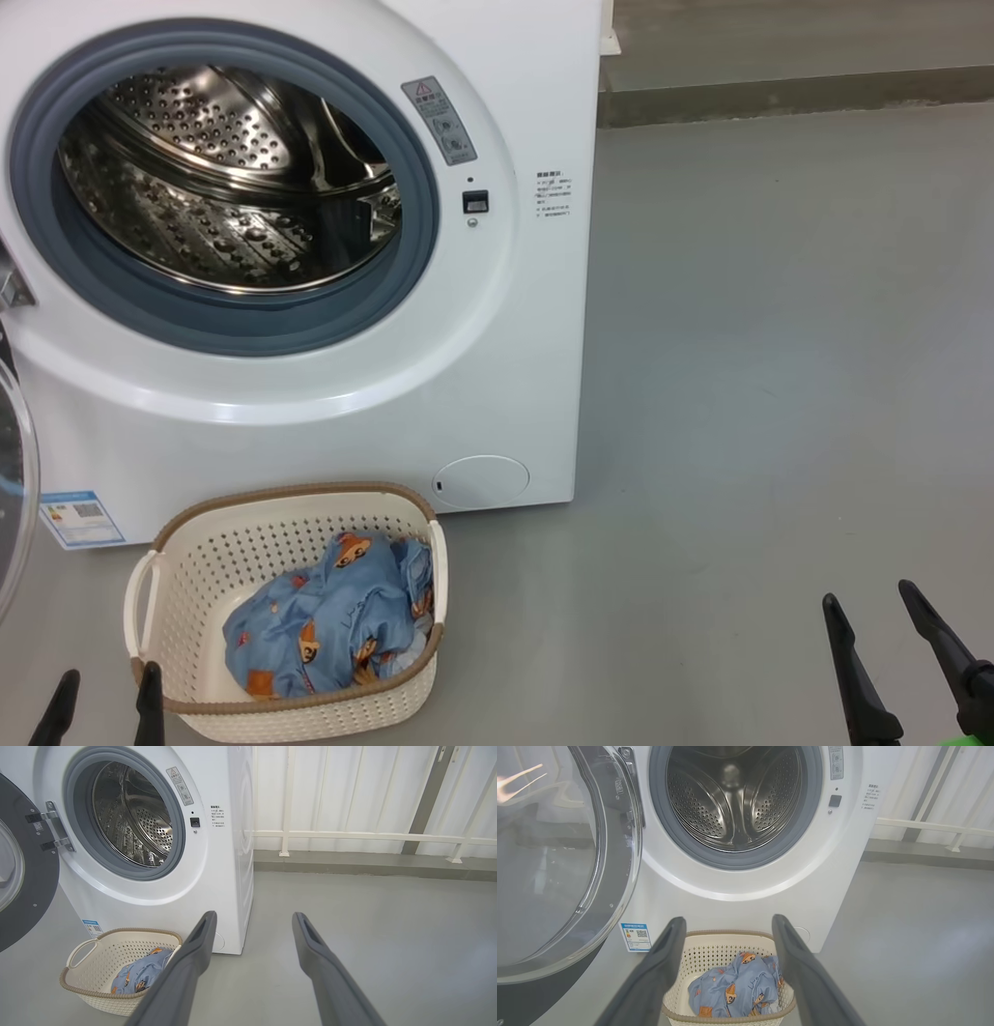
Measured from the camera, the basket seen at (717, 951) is 22.5 inches away.
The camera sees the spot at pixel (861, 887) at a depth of 42.5 inches.
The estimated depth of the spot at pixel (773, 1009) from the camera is 18.2 inches.
